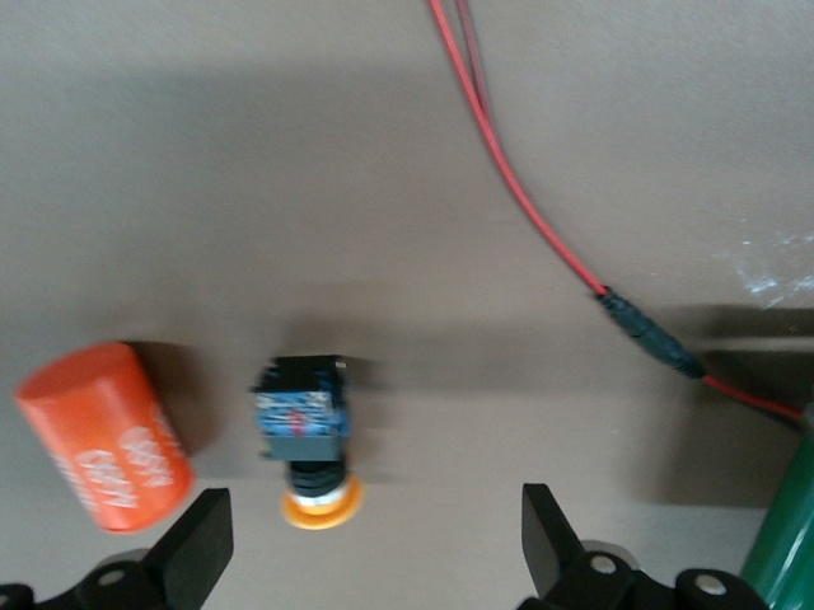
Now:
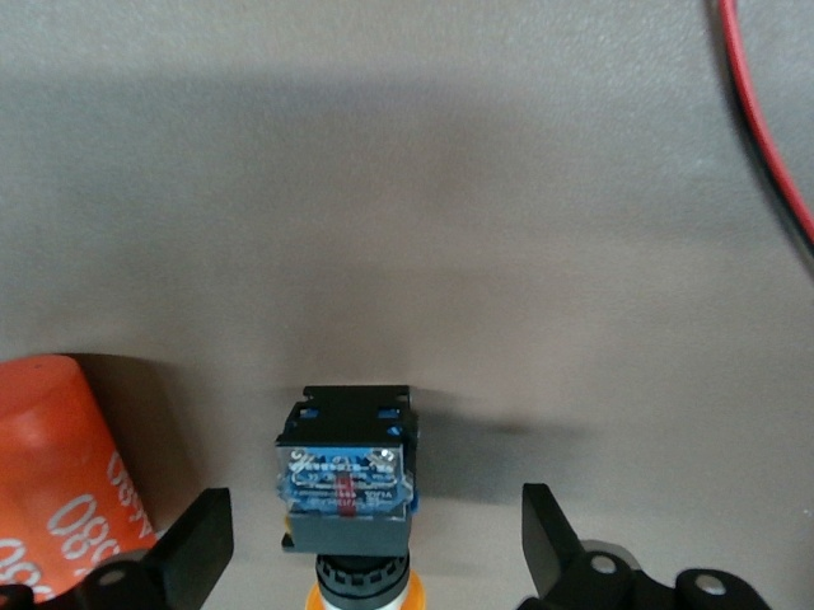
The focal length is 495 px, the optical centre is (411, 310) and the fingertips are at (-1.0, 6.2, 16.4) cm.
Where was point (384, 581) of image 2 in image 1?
[327, 477]
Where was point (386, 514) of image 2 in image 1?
[322, 433]
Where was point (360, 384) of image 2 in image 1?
[305, 355]
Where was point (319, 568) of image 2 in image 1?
[287, 470]
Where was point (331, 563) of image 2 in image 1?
[293, 467]
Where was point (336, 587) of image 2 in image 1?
[298, 482]
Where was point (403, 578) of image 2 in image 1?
[341, 476]
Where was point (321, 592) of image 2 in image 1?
[290, 487]
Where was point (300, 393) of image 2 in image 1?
[267, 361]
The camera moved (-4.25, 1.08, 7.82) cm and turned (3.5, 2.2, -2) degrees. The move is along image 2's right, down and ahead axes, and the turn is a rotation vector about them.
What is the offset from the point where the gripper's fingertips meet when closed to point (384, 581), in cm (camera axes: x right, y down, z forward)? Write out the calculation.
Same point in image 1: (327, 477)
Lens distortion: small
Corrected for the turn = (327, 477) rotated by (-3.5, -2.2, 2) degrees = (299, 509)
Disparity in x = 299 - 384 = -85 px
Pixels from centre = 299 - 411 = -112 px
Depth = (focal length * move right - pixels from centre * move ahead) / disparity = (495 * (-4.25) - (-112) * 7.82) / (-85) = (-2103.75 - (-875.84)) / (-85) = -1227.91 / (-85) = 14.4 cm
Right of the camera = (x - centre x) * depth / focal length = (384 - 411) * 14.4 / 495 = -0.8 cm
Down from the camera = (y - centre y) * depth / focal length = (581 - 310) * 14.4 / 495 = 7.9 cm
Offset = (right, down, depth) - fingertips = (-0.8, 7.9, 14.4) - (-1.0, 6.2, 16.4) = (0.2, 1.7, -2.0) cm
Between the fingers? maybe
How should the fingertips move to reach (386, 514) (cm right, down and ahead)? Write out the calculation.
Same point in image 1: (322, 433)
Lens distortion: small
Corrected for the turn = (322, 433) rotated by (-3.5, -2.2, 2) degrees = (296, 463)
Disparity in x = 296 - 386 = -90 px
Pixels from centre = 296 - 411 = -115 px
Depth = (focal length * move right - pixels from centre * move ahead) / disparity = (495 * (-4.25) - (-115) * 7.82) / (-90) = (-2103.75 - (-899.3)) / (-90) = -1204.45 / (-90) = 13.4 cm
Right of the camera = (x - centre x) * depth / focal length = (386 - 411) * 13.4 / 495 = -0.7 cm
Down from the camera = (y - centre y) * depth / focal length = (514 - 310) * 13.4 / 495 = 5.5 cm
Offset = (right, down, depth) - fingertips = (-0.7, 5.5, 13.4) - (-1.0, 6.2, 16.4) = (0.3, -0.7, -3.0) cm
Between the fingers? maybe
